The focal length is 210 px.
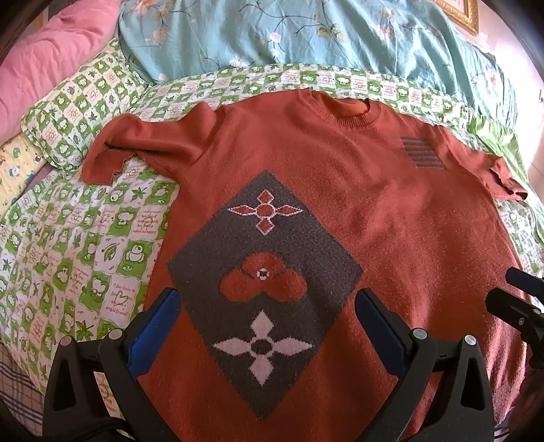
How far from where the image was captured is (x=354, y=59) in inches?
13.87

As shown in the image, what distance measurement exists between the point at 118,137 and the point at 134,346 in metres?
0.387

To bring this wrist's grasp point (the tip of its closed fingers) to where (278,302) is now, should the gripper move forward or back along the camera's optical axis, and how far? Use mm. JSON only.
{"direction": "forward", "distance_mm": 26}

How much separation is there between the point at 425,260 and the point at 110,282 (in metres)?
0.322

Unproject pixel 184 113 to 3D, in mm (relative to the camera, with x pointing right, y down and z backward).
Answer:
(-168, -232, -354)

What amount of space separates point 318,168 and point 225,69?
40.3 cm

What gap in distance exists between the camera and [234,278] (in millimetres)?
170

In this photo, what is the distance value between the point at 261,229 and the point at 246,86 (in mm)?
352

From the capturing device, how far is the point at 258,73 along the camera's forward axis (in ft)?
1.286

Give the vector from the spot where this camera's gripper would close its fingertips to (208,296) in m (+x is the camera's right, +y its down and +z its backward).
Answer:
(-0.049, 0.021, -0.030)

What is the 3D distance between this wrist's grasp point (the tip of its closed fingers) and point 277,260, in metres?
0.049

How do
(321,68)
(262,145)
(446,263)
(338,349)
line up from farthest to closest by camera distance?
(321,68), (262,145), (446,263), (338,349)

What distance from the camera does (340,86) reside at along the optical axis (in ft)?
1.211

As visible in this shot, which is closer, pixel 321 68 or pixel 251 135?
pixel 251 135

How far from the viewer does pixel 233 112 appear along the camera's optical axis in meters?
0.316

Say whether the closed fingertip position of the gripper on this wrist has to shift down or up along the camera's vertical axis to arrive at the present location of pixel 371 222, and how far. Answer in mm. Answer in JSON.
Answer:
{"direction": "up", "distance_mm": 41}

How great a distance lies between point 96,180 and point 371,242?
1.313ft

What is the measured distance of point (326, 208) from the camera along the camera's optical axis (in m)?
0.212

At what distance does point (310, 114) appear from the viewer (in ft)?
1.050

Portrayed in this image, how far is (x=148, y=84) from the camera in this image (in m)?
0.424

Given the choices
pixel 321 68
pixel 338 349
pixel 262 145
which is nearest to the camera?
pixel 338 349

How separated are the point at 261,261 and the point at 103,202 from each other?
0.814 feet

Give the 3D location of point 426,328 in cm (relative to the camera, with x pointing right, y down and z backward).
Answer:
(13.9, 8.8, -13.0)

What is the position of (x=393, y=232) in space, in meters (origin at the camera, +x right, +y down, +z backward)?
(0.131, 0.004, -0.192)

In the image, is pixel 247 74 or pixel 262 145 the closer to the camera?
pixel 262 145

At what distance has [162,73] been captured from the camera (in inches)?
15.93
